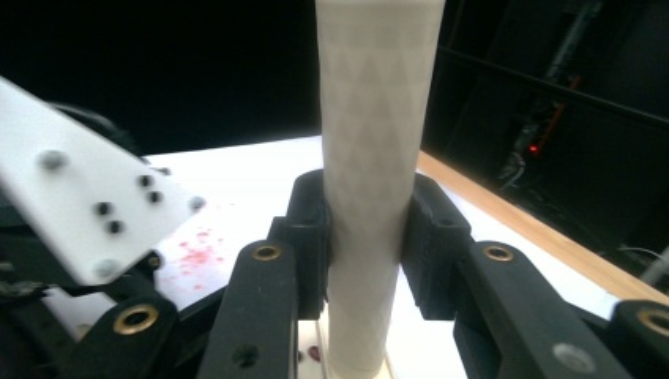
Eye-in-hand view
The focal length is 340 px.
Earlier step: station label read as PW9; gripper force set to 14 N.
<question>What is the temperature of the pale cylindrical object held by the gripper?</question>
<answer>The photo can't show its temperature, so I can't tell.</answer>
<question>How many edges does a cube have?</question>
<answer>Twelve edges</answer>
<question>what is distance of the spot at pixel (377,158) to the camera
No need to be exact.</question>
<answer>Somewhere near 7 centimeters.</answer>
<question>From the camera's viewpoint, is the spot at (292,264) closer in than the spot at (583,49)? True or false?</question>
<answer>True.</answer>
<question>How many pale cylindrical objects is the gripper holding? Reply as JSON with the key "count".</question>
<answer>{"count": 1}</answer>
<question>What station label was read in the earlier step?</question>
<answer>PW9</answer>
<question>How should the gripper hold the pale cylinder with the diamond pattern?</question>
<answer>Gently but firmly, without crushing it.</answer>
